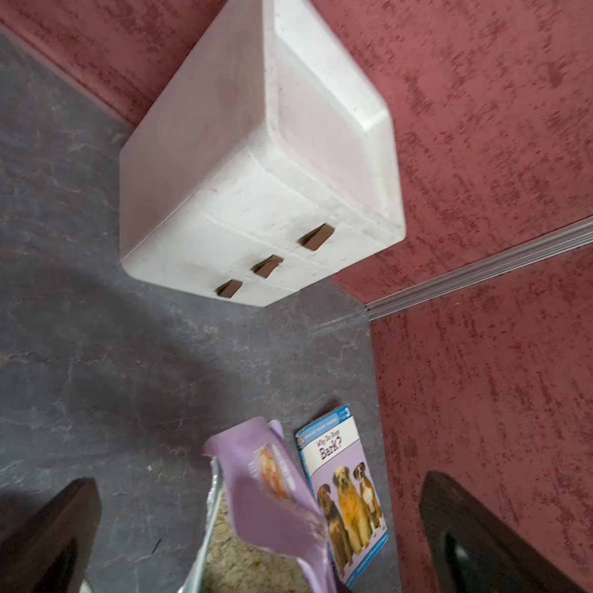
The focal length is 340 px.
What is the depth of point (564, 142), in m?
0.53
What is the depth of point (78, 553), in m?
0.09
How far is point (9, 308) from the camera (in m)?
0.32
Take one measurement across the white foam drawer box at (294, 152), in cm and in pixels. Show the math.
True size ≈ 37.2 cm
Edges: (121, 152), (395, 152)
Size in the image = 395 - 121 = 274 px
